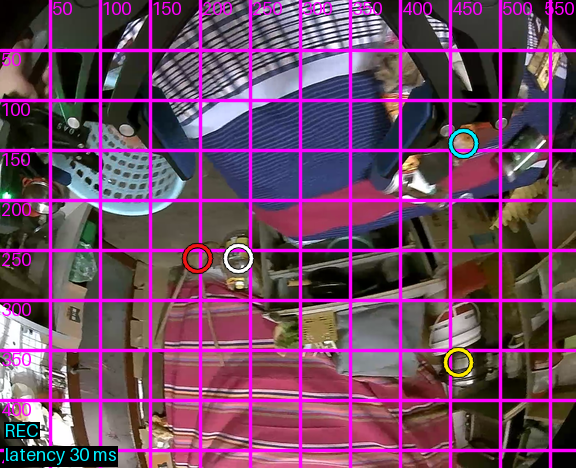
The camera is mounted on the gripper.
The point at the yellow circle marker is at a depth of 72.6 centimeters.
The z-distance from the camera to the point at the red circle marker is 144.2 centimeters.
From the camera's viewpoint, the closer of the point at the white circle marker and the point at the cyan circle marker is the point at the cyan circle marker.
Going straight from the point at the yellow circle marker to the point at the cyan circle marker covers 110.5 centimeters.
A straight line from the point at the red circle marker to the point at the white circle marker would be 39.4 centimeters long.
